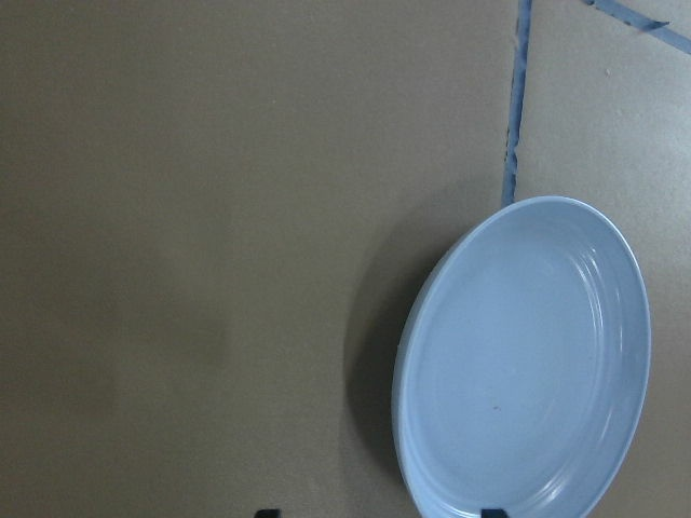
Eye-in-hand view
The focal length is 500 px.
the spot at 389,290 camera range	25.3 cm.
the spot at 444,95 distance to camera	26.1 cm.
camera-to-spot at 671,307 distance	38.4 cm.
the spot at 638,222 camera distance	35.5 cm.
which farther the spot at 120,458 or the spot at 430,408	The spot at 430,408.
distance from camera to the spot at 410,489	23.4 cm.
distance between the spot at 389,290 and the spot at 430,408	6.8 cm.
